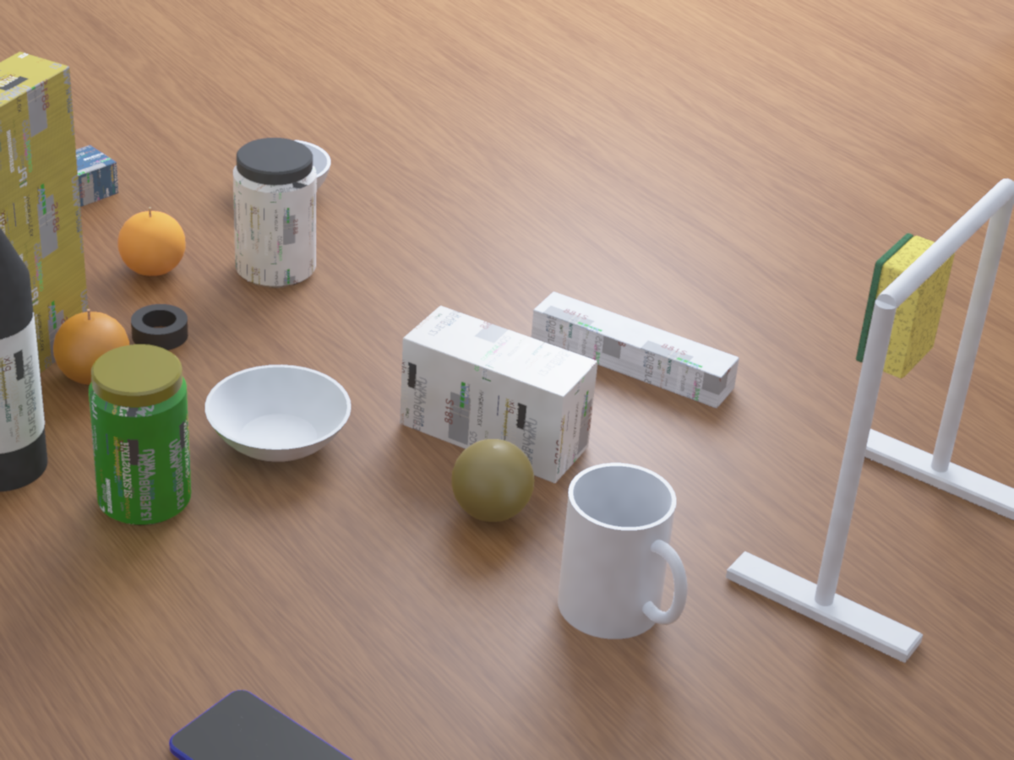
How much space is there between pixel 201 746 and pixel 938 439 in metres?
0.697

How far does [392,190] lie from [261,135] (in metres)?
0.189

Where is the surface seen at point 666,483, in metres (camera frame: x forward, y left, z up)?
(1.443, -0.123, -0.080)

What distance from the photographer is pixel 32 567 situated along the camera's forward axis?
4.860ft

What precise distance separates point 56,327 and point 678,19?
1068mm

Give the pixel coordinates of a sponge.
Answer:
[912, 311]

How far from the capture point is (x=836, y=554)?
4.770ft

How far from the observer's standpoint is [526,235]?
1.960 meters

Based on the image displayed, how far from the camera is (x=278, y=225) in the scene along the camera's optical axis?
5.899ft

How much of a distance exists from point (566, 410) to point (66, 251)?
478 millimetres

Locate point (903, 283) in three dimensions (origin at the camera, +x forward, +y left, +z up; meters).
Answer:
(1.342, -0.285, 0.069)

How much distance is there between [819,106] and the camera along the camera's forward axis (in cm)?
225.7

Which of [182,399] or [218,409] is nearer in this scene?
[182,399]

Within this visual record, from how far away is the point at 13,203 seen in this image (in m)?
1.585

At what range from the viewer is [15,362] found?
1.496 meters

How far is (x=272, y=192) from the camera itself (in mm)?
1777

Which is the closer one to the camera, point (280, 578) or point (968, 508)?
point (280, 578)

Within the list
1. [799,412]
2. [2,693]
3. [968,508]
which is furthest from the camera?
[799,412]
